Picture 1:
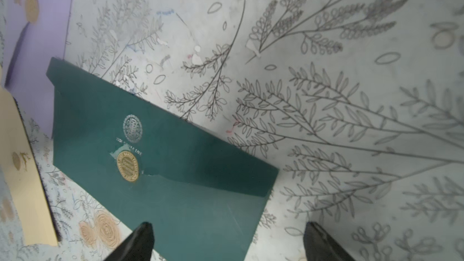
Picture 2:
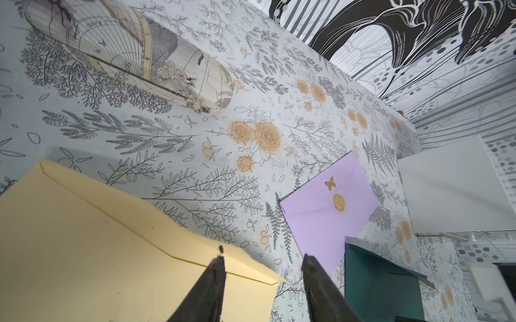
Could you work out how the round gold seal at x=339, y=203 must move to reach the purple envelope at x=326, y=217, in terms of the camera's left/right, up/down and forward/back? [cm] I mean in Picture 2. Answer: 3.0 to the left; 1.3 down; 2.9 back
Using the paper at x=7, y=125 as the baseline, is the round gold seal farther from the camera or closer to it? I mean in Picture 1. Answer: closer
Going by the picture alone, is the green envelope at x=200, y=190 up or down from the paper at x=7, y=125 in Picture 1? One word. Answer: down
